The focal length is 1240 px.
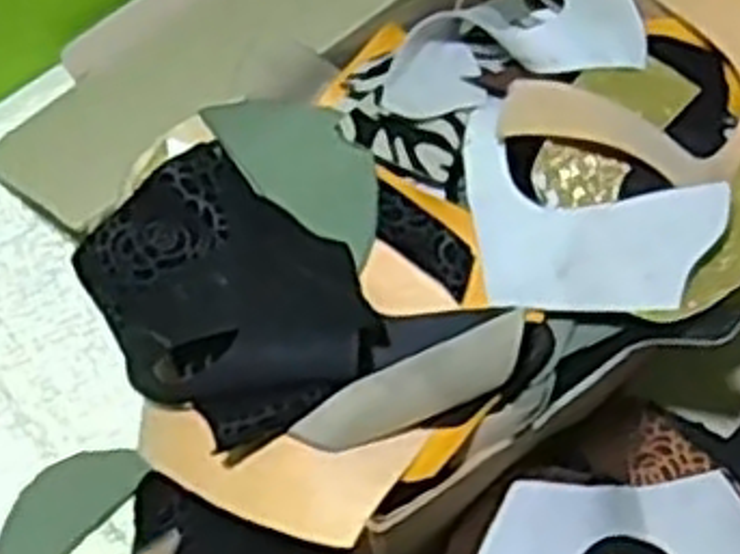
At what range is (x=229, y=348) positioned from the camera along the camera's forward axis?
493 millimetres

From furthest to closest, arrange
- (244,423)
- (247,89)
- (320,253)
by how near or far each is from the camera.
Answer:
(247,89), (320,253), (244,423)

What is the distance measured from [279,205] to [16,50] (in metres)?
0.248

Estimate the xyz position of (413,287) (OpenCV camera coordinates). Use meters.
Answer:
(0.019, 0.005, 0.535)

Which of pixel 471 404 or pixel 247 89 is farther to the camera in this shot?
pixel 247 89

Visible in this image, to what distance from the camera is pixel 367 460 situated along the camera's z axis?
0.501 metres

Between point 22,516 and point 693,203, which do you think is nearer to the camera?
point 693,203

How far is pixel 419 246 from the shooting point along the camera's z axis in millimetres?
537

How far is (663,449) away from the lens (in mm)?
594

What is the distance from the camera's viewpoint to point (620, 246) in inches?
20.19

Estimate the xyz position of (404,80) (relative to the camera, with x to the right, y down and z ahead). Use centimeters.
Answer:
(1.6, -8.9, 56.5)

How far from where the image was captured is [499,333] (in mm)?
495

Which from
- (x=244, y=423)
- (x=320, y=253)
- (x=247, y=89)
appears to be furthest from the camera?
(x=247, y=89)

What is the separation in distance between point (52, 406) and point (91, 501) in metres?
0.064

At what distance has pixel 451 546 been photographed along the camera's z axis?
0.533 m

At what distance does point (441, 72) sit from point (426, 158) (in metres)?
0.060

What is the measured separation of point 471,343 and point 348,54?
0.610ft

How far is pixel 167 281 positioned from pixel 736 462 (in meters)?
0.283

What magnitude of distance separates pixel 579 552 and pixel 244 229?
205 mm

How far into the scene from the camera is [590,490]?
54.7cm

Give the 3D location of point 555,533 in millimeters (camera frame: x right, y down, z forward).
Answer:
(81, 113, 538)

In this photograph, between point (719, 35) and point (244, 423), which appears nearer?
point (244, 423)

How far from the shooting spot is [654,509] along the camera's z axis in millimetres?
568
